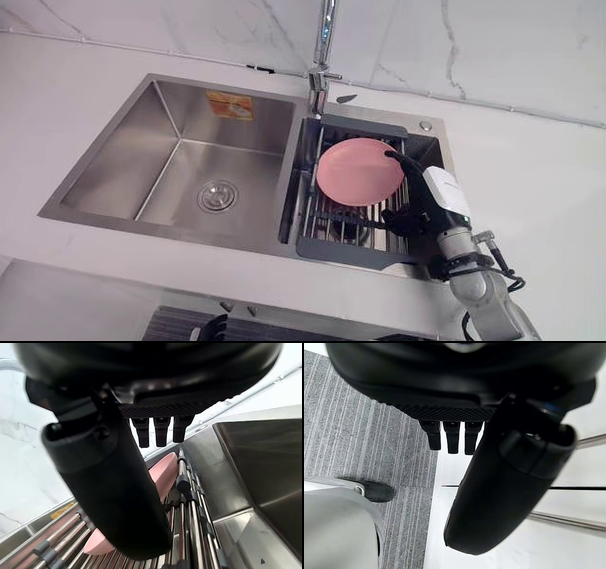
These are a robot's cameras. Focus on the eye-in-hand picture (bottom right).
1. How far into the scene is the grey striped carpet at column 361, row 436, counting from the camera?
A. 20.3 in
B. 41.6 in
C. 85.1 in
A
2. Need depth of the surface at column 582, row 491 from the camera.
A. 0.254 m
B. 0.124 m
B
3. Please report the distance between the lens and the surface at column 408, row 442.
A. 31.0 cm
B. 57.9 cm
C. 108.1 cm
B
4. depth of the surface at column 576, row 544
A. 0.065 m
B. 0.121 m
B
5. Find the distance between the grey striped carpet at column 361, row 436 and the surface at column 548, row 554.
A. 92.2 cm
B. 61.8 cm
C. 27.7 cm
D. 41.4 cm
B
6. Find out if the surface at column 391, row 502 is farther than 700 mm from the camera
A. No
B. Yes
A
